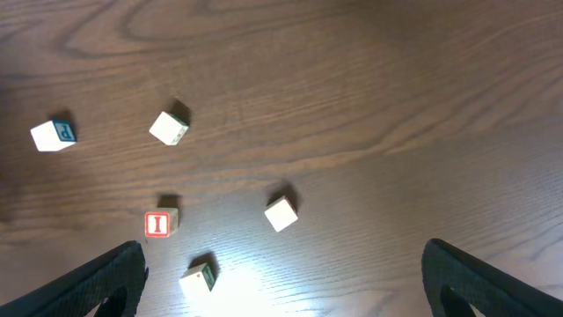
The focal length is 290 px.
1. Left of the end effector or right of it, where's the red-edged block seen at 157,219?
Left.
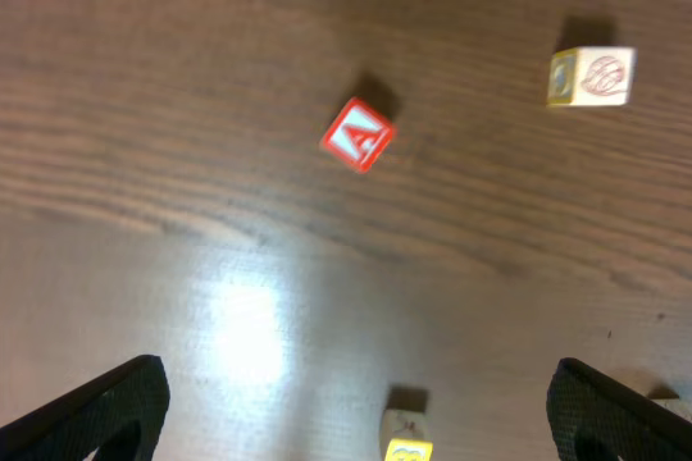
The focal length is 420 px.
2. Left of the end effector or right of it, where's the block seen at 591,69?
Right.
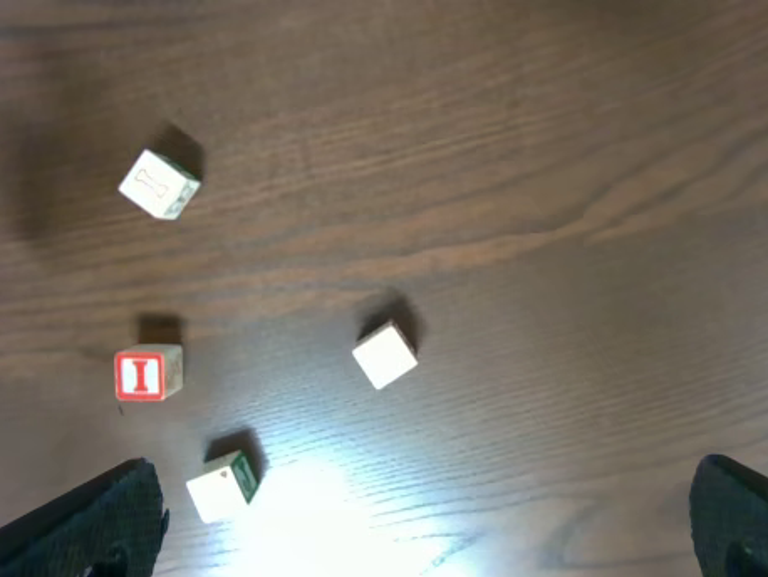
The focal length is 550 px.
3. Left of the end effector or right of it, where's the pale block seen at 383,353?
Left.
